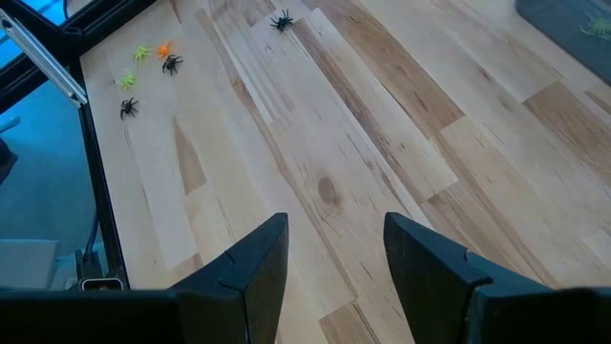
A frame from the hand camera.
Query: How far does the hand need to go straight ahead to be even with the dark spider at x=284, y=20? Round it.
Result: In the pointing direction, the distance still to close between the jaws and the dark spider at x=284, y=20 is 36 cm.
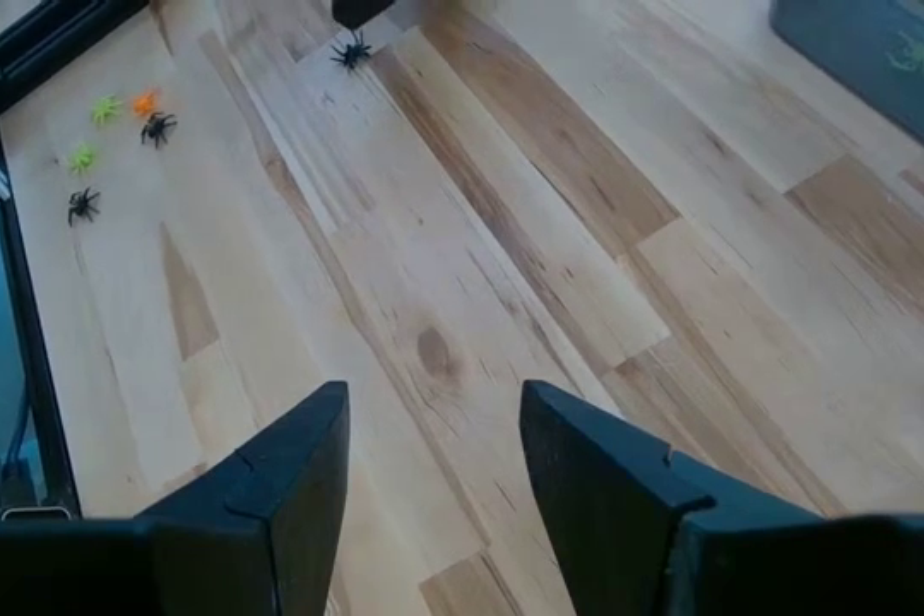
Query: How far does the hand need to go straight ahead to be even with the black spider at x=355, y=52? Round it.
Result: In the pointing direction, the distance still to close between the jaws and the black spider at x=355, y=52 is 36 cm.
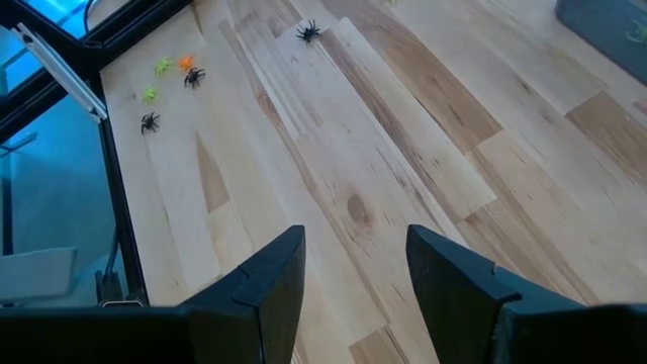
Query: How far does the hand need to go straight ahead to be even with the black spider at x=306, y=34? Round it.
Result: In the pointing direction, the distance still to close between the jaws and the black spider at x=306, y=34 is 36 cm.
